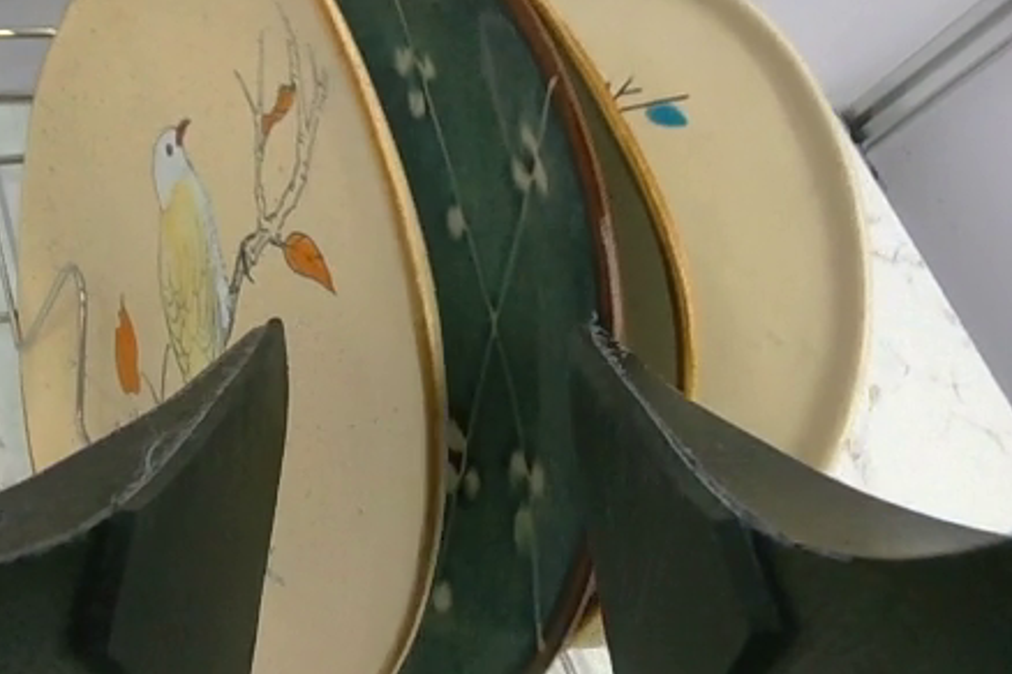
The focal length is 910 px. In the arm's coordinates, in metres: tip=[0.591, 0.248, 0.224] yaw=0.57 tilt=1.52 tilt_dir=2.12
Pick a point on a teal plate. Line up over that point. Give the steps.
Teal plate: pixel (472, 84)
Going straight down, the gripper lands at: (427, 345)
Error right in the picture ~ 0.004 m
Error up in the picture ~ 0.051 m
Picture right, in the arm's axes = (cos(yaw), sin(yaw)) = (cos(0.57), sin(0.57)) = (0.842, 0.540)
Picture up, in the arm's axes = (-sin(yaw), cos(yaw)) = (-0.540, 0.842)
Move = error right * picture right + error up * picture up = 0.004 * (0.842, 0.540) + 0.051 * (-0.540, 0.842) = (-0.024, 0.045) m
New position = tip + move = (0.591, 0.248) + (-0.024, 0.045) = (0.567, 0.293) m
Distance to move = sqrt((-0.024)**2 + 0.045**2) = 0.051 m
Lined up already (within 0.02 m)? 0.051 >= 0.02, so no
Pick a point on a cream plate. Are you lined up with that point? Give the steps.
Cream plate: pixel (733, 123)
Going straight down, the gripper lands at: (427, 345)
Error right in the picture ~ 0.089 m
Error up in the picture ~ 0.088 m
Picture right, in the arm's axes = (cos(yaw), sin(yaw)) = (cos(0.57), sin(0.57)) = (0.842, 0.540)
Picture up, in the arm's axes = (-sin(yaw), cos(yaw)) = (-0.540, 0.842)
Move = error right * picture right + error up * picture up = 0.089 * (0.842, 0.540) + 0.088 * (-0.540, 0.842) = (0.027, 0.122) m
New position = tip + move = (0.591, 0.248) + (0.027, 0.122) = (0.618, 0.370) m
Distance to move = sqrt(0.027**2 + 0.122**2) = 0.125 m
Lined up (within 0.02 m)? 0.125 >= 0.02, so no
